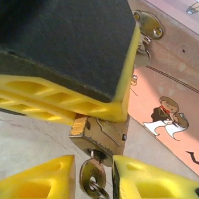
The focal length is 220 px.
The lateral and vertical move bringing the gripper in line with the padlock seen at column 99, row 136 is 2 millimeters right and 18 millimeters up.
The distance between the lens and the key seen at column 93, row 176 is 88 millimeters.
